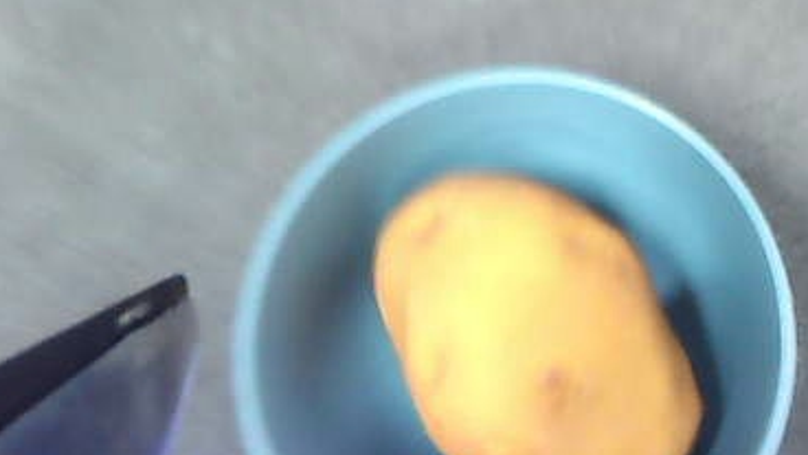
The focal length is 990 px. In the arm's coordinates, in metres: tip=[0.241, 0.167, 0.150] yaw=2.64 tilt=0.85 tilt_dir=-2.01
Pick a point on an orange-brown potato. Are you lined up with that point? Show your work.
Orange-brown potato: at (539, 357)
Going straight down, the gripper lands at: (555, 421)
Error right in the picture ≈ -0.004 m
Error up in the picture ≈ 0.013 m
Picture right, in the arm's axes = (cos(yaw), sin(yaw)) = (cos(2.64), sin(2.64)) = (-0.877, 0.481)
Picture up, in the arm's axes = (-sin(yaw), cos(yaw)) = (-0.481, -0.877)
Move = error right × picture right + error up × picture up = -0.004 × (-0.877, 0.481) + 0.013 × (-0.481, -0.877) = (-0.003, -0.013) m
Goal = tip + move = (0.241, 0.167) + (-0.003, -0.013) = (0.238, 0.154) m
Length of the move = √((-0.003)² + (-0.013)²) = 0.013 m
Lined up (within 0.02 m)? 0.013 < 0.02, so yes
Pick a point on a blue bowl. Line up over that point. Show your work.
Blue bowl: at (308, 346)
Going straight down, the gripper lands at: (555, 421)
Error right in the picture ≈ -0.060 m
Error up in the picture ≈ 0.020 m
Picture right, in the arm's axes = (cos(yaw), sin(yaw)) = (cos(2.64), sin(2.64)) = (-0.877, 0.481)
Picture up, in the arm's axes = (-sin(yaw), cos(yaw)) = (-0.481, -0.877)
Move = error right × picture right + error up × picture up = -0.060 × (-0.877, 0.481) + 0.020 × (-0.481, -0.877) = (0.043, -0.046) m
Goal = tip + move = (0.241, 0.167) + (0.043, -0.046) = (0.284, 0.121) m
Length of the move = √(0.043² + (-0.046)²) = 0.063 m
Lined up before moving (within 0.02 m)? 0.063 ≥ 0.02, so no
